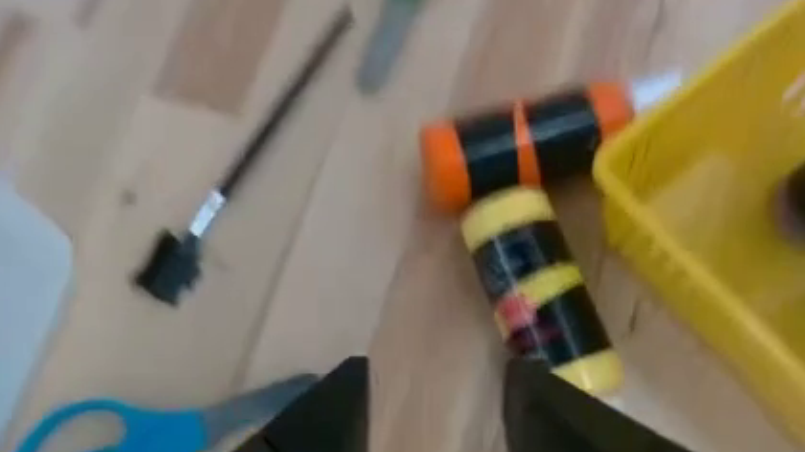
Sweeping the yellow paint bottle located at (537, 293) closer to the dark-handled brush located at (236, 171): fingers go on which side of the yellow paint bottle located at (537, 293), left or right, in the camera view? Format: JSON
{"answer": "right"}

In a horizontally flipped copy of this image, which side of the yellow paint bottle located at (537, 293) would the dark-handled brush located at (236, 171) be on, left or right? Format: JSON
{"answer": "right"}

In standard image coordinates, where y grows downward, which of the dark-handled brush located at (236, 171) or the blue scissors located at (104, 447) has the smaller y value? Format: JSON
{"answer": "the dark-handled brush"}

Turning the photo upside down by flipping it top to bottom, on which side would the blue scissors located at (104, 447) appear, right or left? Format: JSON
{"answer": "left"}

